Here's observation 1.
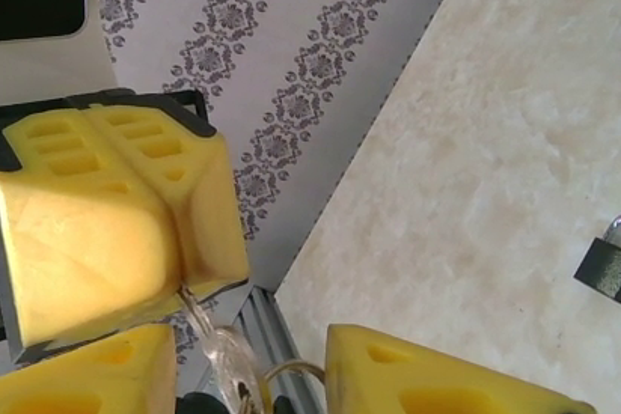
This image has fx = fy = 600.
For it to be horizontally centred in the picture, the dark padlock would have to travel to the left.
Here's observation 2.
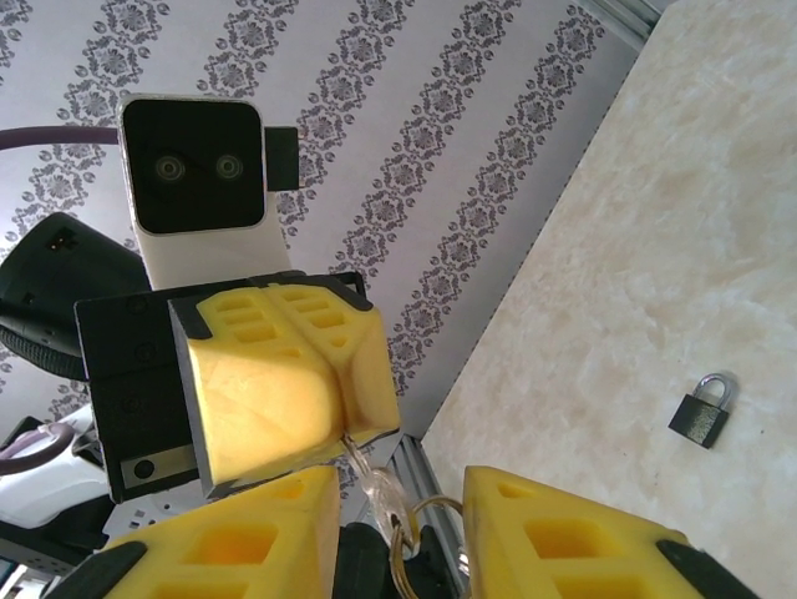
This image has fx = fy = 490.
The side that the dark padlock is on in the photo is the right.
